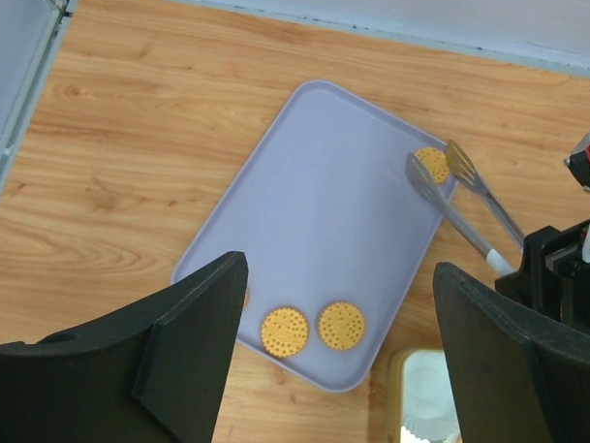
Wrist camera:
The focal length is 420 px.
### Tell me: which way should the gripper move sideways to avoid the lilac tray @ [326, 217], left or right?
Right.

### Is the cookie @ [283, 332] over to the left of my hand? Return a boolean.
True

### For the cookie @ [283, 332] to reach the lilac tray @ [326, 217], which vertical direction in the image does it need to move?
Up.

